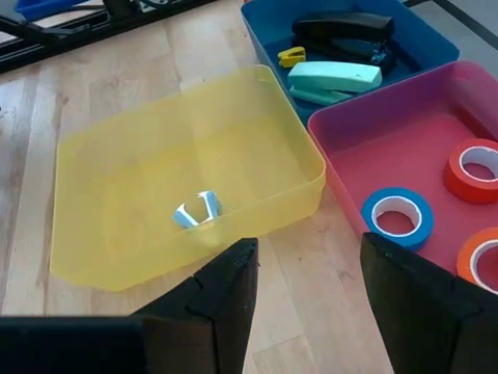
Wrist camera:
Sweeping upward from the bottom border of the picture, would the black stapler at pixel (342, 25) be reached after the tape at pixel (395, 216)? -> yes
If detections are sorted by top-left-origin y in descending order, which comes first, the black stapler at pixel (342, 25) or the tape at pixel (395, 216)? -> the tape
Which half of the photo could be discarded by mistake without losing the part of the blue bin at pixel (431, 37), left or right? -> left
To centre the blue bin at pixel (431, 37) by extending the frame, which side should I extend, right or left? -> right
